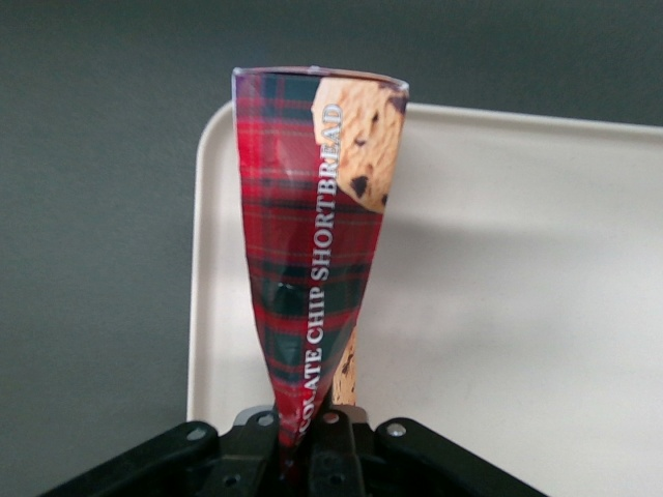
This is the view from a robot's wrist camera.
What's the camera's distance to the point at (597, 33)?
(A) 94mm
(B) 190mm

(B) 190mm

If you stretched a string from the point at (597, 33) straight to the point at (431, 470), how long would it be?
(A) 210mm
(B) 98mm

(A) 210mm

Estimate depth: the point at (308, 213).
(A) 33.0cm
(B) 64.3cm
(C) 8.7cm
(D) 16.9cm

(C) 8.7cm

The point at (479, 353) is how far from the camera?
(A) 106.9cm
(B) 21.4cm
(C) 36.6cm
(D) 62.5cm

(B) 21.4cm

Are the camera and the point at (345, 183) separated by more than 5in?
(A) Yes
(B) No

(B) No

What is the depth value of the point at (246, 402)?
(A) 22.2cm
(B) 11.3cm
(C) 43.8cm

(A) 22.2cm

